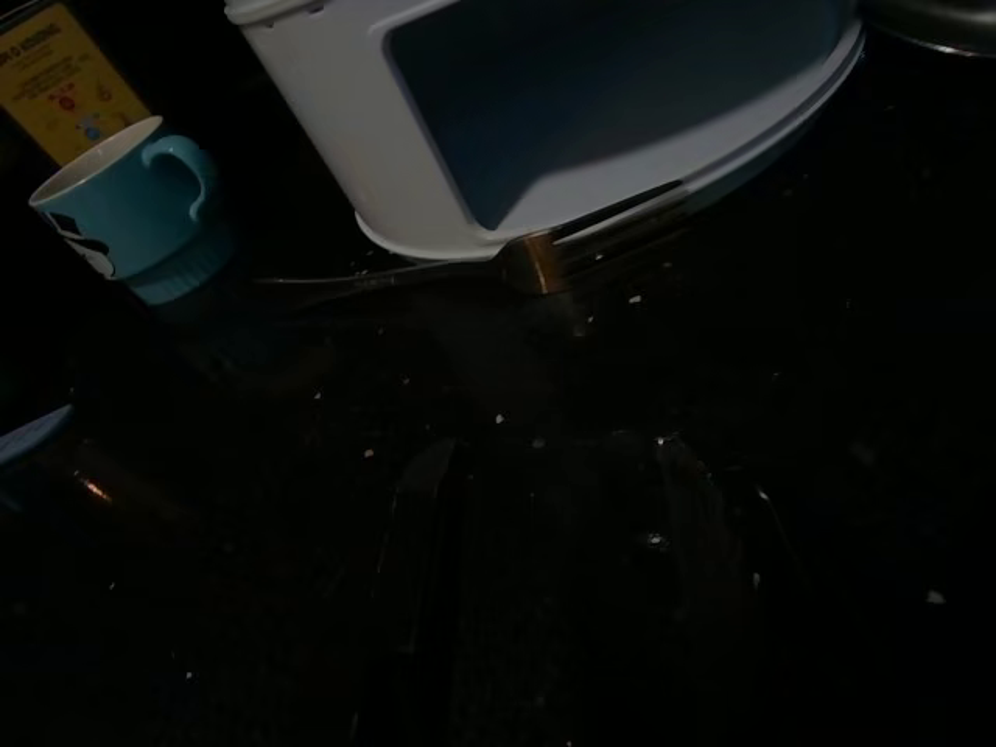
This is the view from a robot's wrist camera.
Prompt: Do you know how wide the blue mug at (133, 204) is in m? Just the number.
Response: 0.104

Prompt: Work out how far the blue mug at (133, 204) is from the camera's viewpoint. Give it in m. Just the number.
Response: 0.327

